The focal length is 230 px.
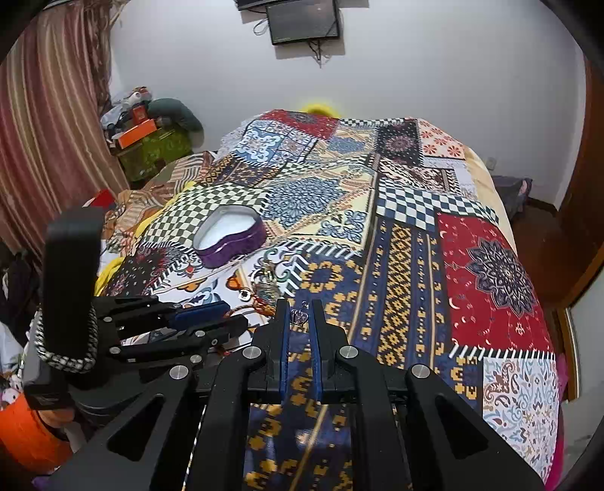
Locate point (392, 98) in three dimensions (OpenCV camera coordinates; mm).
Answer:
(579, -890, 1070)

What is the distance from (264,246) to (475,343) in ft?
0.875

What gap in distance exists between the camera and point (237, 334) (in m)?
0.176

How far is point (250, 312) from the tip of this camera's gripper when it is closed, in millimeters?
82

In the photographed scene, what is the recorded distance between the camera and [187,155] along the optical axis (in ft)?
5.316

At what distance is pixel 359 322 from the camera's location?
0.172 meters

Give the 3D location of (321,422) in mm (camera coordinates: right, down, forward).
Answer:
(16, 98, 106)

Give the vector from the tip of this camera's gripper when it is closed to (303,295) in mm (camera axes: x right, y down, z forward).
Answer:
(7, 5, 76)

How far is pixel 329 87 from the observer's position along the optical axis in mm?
1138

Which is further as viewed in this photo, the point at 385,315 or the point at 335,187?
the point at 335,187

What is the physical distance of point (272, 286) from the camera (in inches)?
8.64

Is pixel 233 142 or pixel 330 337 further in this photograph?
pixel 233 142

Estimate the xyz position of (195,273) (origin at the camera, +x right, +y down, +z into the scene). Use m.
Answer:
(-0.133, 0.032, 0.296)

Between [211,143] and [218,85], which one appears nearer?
[218,85]

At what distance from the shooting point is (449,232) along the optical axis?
0.833 ft

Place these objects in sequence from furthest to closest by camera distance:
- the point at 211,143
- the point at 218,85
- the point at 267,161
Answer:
the point at 211,143 > the point at 218,85 > the point at 267,161

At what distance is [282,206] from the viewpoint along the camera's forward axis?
35.2cm

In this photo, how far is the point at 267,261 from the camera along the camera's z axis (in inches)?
9.65

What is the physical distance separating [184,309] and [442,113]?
156.0 centimetres

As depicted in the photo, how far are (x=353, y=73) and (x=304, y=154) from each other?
941mm

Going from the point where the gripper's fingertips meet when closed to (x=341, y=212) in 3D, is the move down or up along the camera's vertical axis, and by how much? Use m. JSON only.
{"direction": "up", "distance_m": 0.082}

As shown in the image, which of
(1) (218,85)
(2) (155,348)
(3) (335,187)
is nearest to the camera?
(2) (155,348)

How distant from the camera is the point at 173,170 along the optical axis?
1047 mm

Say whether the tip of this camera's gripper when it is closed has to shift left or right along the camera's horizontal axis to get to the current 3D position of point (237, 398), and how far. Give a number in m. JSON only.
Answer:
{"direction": "left", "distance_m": 0.017}

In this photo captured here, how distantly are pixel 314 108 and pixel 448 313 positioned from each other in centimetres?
143.7

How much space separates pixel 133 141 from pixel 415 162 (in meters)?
1.600

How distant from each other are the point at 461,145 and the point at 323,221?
22.74 inches
